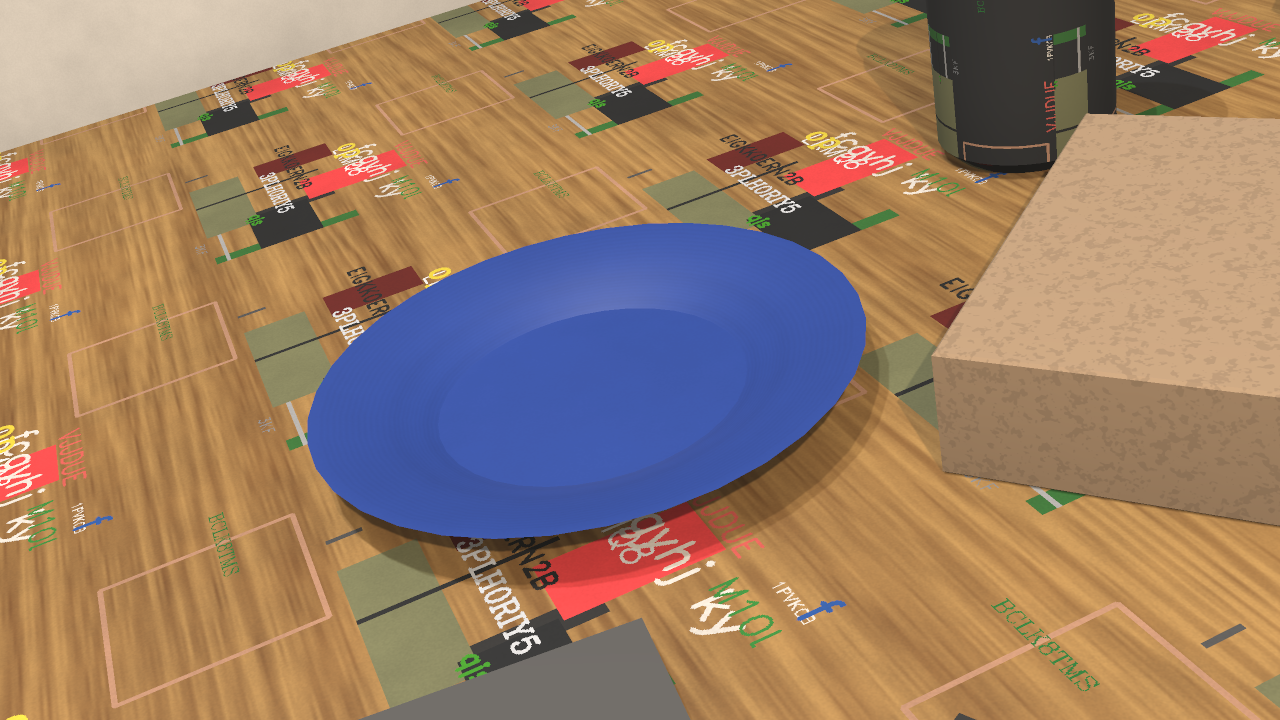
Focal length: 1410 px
Camera-wise, the plate at [586, 380] or the spot at pixel [310, 204], which is closer?
plate at [586, 380]
Range to the spot at pixel [201, 601]? [cm] Just the number.
39.2
I'd like the distance from the camera to the spot at pixel [714, 260]. [cm] Just the number.
47.8
How far away does the spot at pixel [1184, 547] sit from the point where this was shot? [cm] Just the number.
33.5
The spot at pixel [364, 419] is less than 100cm from camera, true? Reply YES or NO.
YES
